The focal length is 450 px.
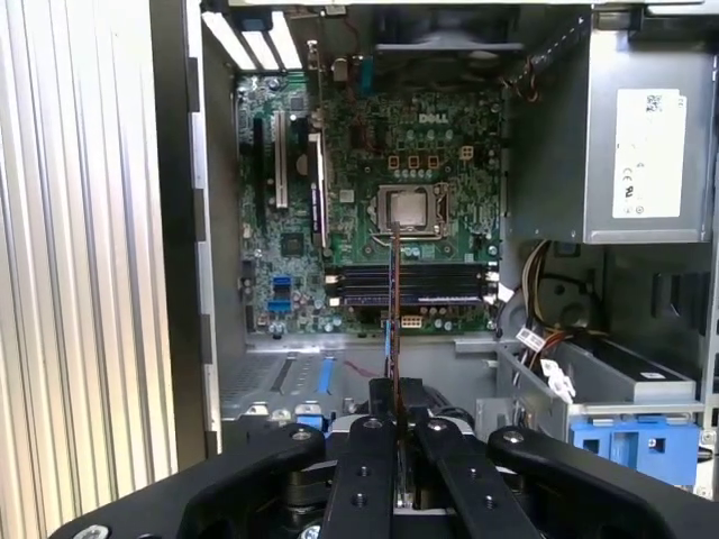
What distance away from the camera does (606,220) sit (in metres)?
0.279

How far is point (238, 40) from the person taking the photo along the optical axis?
0.335 m

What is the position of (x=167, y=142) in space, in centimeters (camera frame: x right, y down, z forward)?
(-11.3, -7.8, 25.9)

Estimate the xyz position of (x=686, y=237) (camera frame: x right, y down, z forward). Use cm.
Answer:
(20.8, -2.3, 28.0)

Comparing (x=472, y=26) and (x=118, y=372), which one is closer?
(x=472, y=26)

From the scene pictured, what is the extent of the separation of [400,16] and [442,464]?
0.853ft

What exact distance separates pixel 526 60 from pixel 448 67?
0.082 metres

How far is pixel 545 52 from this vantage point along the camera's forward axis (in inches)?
12.76

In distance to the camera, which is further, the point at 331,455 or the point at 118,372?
the point at 118,372

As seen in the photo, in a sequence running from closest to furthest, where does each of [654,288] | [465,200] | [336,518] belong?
[336,518], [654,288], [465,200]

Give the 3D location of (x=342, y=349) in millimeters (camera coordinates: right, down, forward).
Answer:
(-18, 76, 448)

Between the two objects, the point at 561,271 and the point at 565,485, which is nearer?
the point at 565,485

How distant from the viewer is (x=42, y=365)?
45.5cm

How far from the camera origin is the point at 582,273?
0.435m

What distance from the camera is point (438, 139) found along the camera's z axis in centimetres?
41.2

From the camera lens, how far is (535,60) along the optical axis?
1.116 ft

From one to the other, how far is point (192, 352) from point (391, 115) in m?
0.272

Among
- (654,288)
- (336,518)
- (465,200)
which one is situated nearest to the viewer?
(336,518)

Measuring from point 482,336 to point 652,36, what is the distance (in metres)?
0.277

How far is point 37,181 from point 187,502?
0.472 m

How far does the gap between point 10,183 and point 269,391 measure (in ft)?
1.141

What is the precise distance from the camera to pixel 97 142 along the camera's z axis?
16.75 inches

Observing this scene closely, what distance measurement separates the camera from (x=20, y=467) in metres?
0.459
